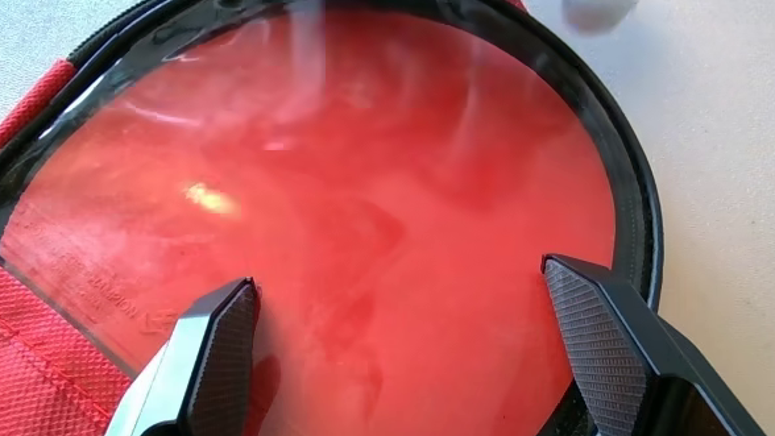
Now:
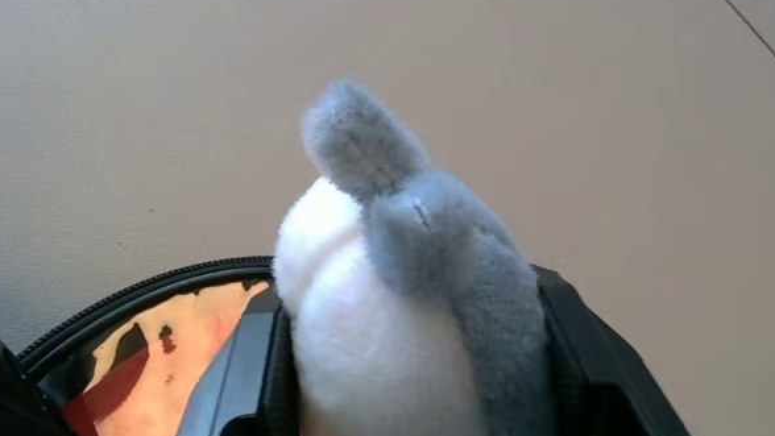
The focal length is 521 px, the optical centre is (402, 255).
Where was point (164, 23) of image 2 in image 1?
out of view
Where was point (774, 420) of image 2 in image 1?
out of view
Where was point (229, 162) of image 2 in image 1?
out of view
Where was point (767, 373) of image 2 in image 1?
out of view
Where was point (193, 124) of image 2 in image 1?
out of view
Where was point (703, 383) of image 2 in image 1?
out of view
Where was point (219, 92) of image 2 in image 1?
out of view
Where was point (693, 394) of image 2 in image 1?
out of view
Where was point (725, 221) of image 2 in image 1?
out of view
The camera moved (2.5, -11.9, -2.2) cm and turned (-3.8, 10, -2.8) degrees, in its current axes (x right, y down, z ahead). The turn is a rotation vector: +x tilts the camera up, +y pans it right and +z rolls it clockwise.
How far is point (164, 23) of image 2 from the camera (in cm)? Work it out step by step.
Same point in image 1: out of view, so can't triangulate
Depth ≈ 21.2 cm
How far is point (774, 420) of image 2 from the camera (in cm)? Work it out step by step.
Same point in image 1: out of view, so can't triangulate
Depth ≈ 21.8 cm
